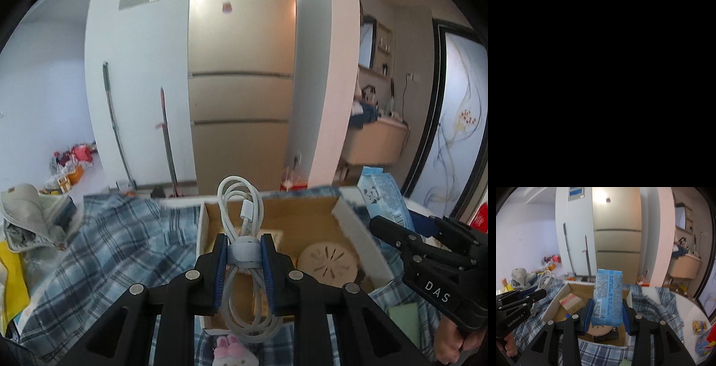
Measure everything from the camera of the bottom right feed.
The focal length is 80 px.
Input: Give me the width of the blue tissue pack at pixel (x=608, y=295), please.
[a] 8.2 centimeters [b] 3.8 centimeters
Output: [b]
